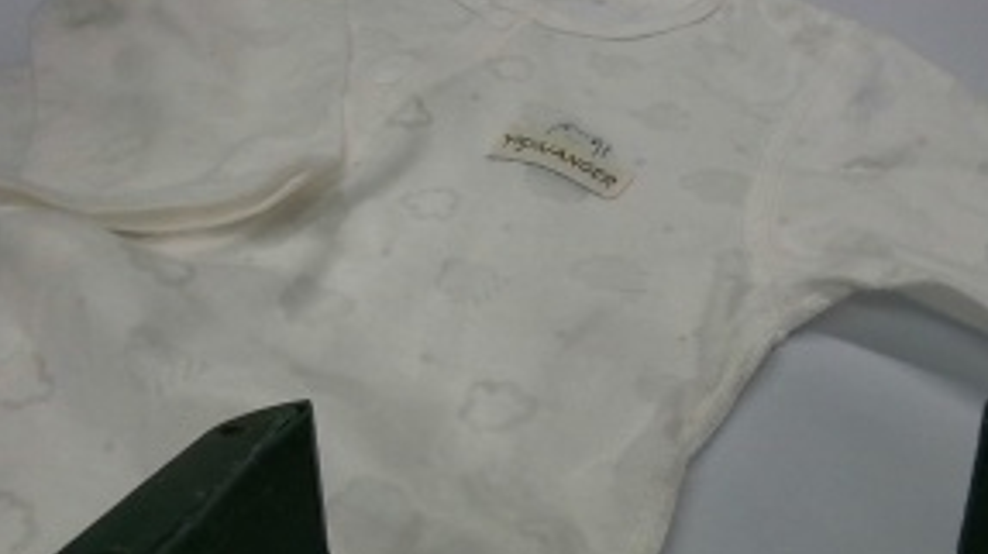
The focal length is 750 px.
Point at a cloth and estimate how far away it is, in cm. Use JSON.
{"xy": [201, 225], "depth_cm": 18.3}
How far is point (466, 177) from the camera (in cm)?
20.2
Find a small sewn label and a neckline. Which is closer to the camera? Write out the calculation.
Small sewn label: pixel (545, 142), depth ≈ 20.9 cm
Neckline: pixel (673, 8), depth ≈ 26.2 cm
Comparison: 20.9 < 26.2
Closer to the camera: small sewn label
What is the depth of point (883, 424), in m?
0.15
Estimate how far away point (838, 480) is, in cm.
14.0
